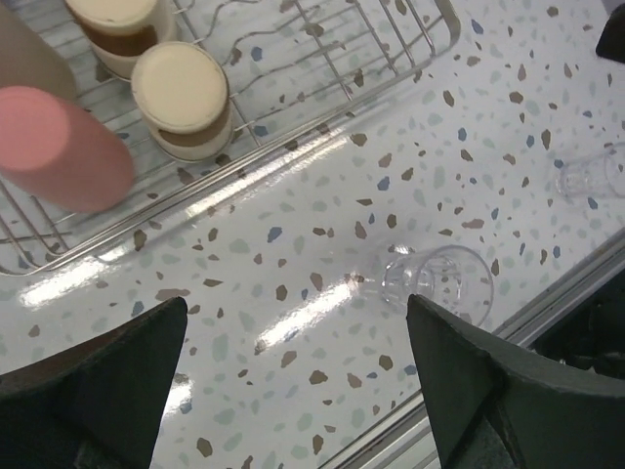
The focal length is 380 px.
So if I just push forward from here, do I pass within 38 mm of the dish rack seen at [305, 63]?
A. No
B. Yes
A.
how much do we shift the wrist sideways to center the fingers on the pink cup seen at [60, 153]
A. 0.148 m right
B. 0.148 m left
B.
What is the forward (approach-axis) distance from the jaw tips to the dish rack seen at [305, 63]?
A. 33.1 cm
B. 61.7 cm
A.
